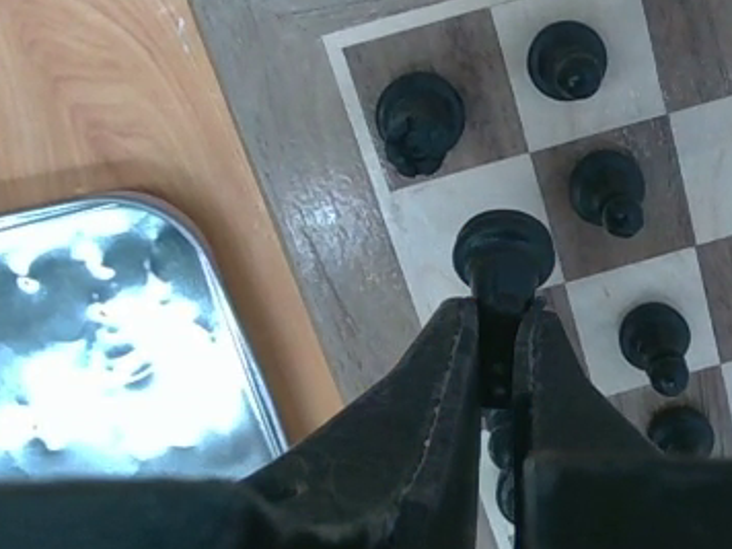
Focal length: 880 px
[request] Using depth, how far is the point at 138,443 from the point at 138,175 in mm? Roughly is fine. Tell me briefly.
[reply] Around 68 millimetres, point to point.
[request] Say which is nearer to the lens: the point at 192,313 or the point at 406,237. Tell me briefly.
[reply] It looks like the point at 406,237 is nearer.
[request] Order the point at 60,118 and the point at 414,473 by distance to the camera: which is closest? Tell me briefly.
[reply] The point at 414,473, by the look of it.
